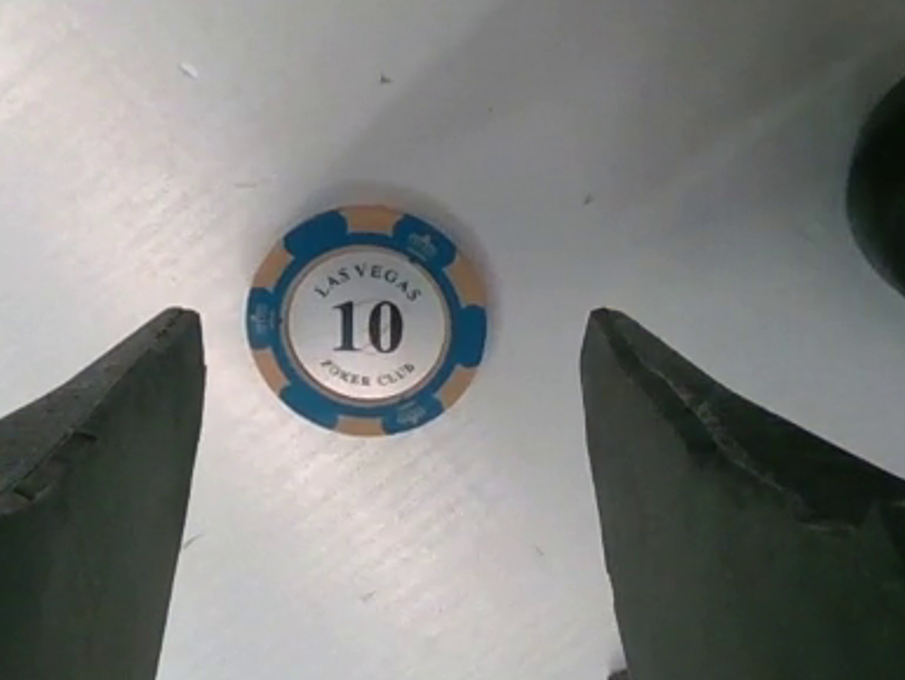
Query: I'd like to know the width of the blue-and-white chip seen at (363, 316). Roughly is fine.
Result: 4 centimeters
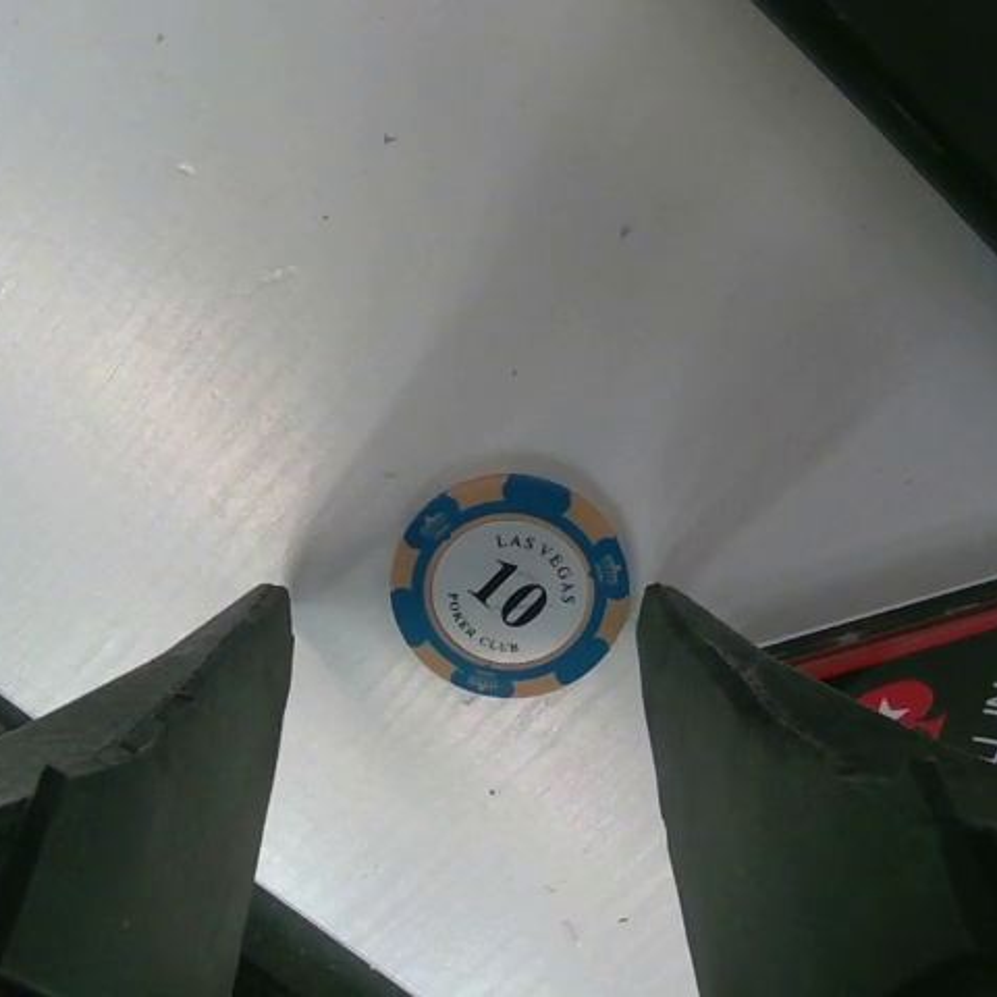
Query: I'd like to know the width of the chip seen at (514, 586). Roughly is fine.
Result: 4 centimeters
